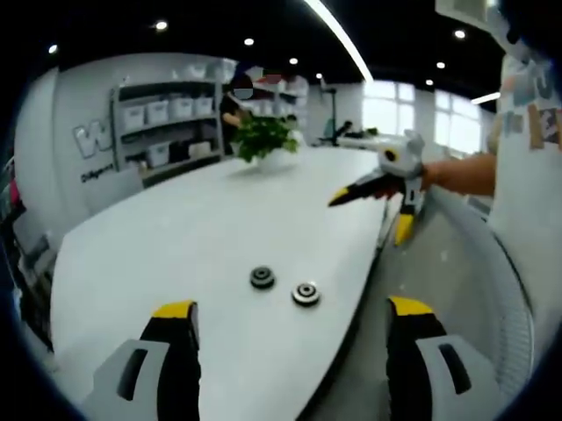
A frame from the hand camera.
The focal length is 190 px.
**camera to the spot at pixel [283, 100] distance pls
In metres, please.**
3.39 m

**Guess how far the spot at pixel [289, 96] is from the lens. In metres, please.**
3.50 m

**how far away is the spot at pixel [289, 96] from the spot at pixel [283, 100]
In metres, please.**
0.25 m

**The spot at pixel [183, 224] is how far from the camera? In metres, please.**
0.50 m

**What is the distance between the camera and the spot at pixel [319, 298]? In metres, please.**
0.27 m

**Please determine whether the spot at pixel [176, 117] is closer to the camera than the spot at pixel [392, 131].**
yes

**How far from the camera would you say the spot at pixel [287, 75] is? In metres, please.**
3.55 m

